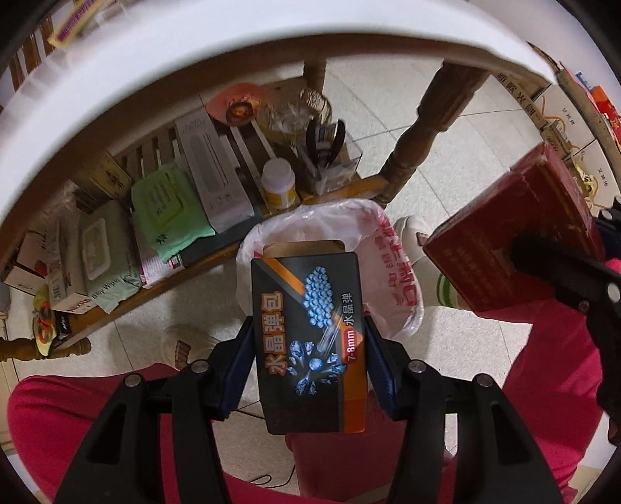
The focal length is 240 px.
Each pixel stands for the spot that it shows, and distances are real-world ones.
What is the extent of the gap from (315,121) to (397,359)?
0.33 metres

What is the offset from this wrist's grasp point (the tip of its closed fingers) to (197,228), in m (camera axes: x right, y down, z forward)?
(-0.161, -0.082, 0.185)

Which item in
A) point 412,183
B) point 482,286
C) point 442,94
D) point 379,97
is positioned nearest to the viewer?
point 482,286

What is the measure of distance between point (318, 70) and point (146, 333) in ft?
2.55

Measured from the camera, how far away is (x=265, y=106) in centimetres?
39.7

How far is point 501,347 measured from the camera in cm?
53.6

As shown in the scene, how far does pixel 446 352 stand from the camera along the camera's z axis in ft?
1.72

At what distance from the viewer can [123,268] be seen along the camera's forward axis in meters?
0.29

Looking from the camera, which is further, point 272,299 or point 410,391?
point 272,299

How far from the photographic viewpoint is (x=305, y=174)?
0.37m

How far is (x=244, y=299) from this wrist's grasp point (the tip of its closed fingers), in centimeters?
19.5

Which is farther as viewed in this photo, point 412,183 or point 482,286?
point 412,183

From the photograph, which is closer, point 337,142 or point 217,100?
point 337,142

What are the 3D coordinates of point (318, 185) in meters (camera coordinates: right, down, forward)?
(0.015, -0.121, 0.371)

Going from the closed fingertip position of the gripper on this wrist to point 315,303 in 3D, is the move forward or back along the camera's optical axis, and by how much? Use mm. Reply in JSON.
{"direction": "back", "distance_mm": 26}

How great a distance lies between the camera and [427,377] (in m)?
0.07

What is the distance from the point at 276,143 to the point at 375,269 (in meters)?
0.30

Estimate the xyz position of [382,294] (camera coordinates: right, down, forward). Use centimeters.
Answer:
(13.1, 5.9, 40.6)

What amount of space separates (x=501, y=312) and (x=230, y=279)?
20.42 inches

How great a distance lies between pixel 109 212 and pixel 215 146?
0.22m

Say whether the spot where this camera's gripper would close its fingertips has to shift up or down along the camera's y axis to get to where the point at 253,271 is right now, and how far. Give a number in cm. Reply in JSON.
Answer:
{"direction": "up", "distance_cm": 3.0}

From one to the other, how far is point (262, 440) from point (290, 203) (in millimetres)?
542

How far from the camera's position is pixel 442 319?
54.4 centimetres

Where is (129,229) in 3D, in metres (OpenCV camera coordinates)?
(-0.317, -0.056, 0.332)

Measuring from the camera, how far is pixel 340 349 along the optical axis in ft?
0.32

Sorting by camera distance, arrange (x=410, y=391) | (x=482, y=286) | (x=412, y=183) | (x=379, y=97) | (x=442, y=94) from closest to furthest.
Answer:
(x=410, y=391), (x=482, y=286), (x=442, y=94), (x=412, y=183), (x=379, y=97)

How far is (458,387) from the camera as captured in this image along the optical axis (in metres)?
0.07
